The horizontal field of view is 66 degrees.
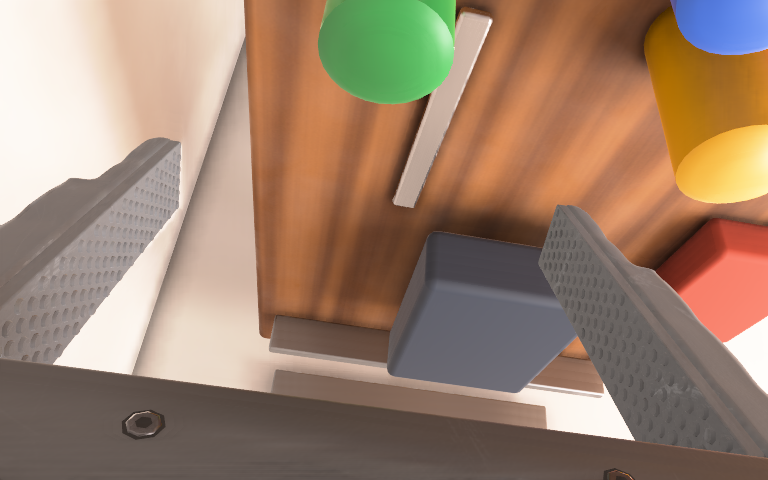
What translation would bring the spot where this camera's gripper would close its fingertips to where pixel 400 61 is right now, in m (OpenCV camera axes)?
(0.012, -0.055, 0.017)

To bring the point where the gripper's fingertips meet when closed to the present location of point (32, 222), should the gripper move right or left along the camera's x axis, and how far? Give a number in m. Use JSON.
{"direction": "left", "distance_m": 0.071}

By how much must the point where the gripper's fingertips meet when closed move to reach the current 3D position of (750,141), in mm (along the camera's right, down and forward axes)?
(155, -28, 36)

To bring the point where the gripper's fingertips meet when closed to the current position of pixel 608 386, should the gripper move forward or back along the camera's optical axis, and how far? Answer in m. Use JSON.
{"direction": "back", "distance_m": 0.055}

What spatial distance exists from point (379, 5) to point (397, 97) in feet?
0.135

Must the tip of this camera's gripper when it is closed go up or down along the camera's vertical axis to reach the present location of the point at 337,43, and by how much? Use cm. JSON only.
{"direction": "up", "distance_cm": 6.1}

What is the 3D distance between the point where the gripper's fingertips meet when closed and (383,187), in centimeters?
23.3

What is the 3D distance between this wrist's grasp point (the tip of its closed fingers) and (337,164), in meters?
0.220

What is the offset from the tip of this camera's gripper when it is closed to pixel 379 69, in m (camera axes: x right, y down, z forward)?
(0.004, -0.053, 0.021)

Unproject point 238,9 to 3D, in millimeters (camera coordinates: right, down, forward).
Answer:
(-256, -406, 1049)

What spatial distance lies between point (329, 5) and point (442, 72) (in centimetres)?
4.9

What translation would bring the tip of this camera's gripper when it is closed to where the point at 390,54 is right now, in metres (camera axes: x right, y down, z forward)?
(0.008, -0.057, 0.015)

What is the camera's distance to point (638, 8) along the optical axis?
0.993ft

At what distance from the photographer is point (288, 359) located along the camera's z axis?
2.650ft

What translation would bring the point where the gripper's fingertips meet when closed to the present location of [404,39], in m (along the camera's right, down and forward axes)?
(0.013, -0.061, 0.009)

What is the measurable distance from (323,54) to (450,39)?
49 millimetres

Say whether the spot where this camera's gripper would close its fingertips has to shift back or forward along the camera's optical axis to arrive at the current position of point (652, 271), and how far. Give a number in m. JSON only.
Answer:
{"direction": "back", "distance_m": 0.041}

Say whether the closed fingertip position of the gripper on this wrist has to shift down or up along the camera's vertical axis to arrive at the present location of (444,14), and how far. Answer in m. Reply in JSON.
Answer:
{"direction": "up", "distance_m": 0.070}

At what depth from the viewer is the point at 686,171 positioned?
0.264m

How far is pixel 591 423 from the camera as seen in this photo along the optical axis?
825 millimetres
